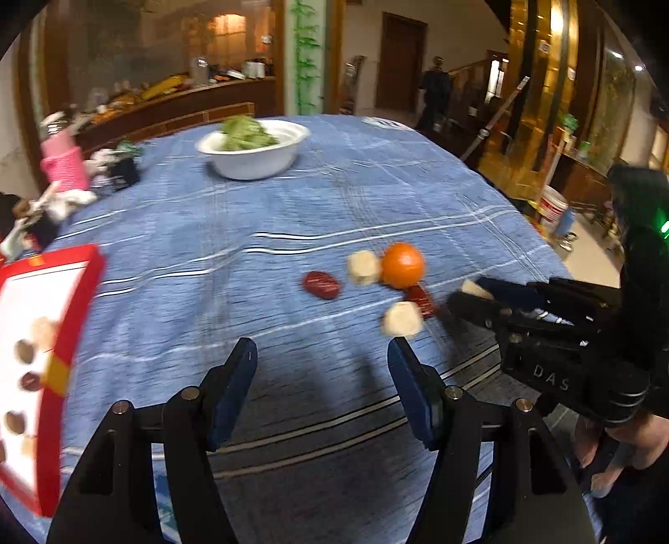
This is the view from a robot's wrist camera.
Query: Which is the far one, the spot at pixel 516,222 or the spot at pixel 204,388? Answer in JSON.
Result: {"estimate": "spot at pixel 516,222"}
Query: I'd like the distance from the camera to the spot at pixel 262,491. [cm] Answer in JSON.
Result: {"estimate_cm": 9.9}
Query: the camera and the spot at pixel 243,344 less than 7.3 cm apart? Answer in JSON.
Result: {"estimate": false}
